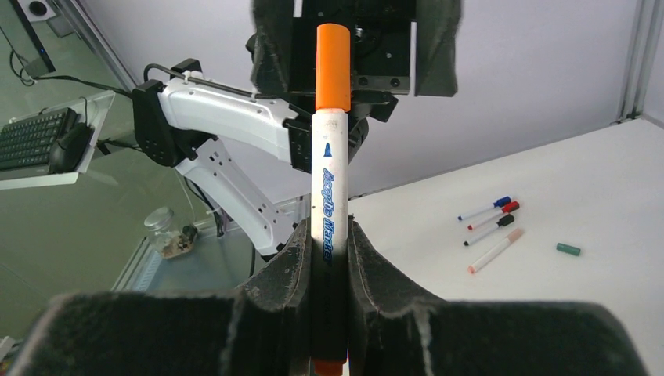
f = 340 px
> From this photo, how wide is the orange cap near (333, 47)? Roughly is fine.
12 mm
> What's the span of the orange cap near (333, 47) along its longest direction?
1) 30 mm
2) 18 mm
1
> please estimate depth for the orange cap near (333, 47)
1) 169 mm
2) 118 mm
2
